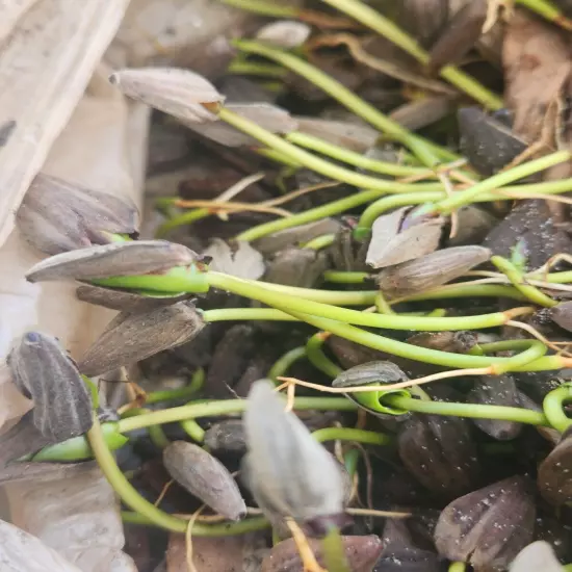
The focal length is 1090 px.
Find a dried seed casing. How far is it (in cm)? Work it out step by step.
Position in the image: (113, 261)
Opposite edges: (26, 274), (195, 253)
Span in the image = √((195 − 26)² + (274 − 253)²) = 170 px
Actual span ≈ 1.2 cm
Depth = focal length × actual span ÷ span in the image = 1090 × 1.2 ÷ 170 = 7.7 cm
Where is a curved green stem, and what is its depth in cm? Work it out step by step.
Position in the image: (227, 410)
Opposite edges: (119, 422), (354, 404)
Span in the image = √((354 − 119)² + (422 − 404)²) = 236 px
Actual span ≈ 1.8 cm
Depth = focal length × actual span ÷ span in the image = 1090 × 1.8 ÷ 236 = 8.3 cm
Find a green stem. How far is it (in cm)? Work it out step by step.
Position in the image: (353, 314)
Opposite edges: (211, 285), (504, 322)
Span in the image = √((504 − 211)² + (322 − 285)²) = 295 px
Actual span ≈ 2.1 cm
Depth = focal length × actual span ÷ span in the image = 1090 × 2.1 ÷ 295 = 7.8 cm
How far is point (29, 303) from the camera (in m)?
0.084
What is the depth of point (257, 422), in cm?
6.2
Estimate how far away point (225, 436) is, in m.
0.083
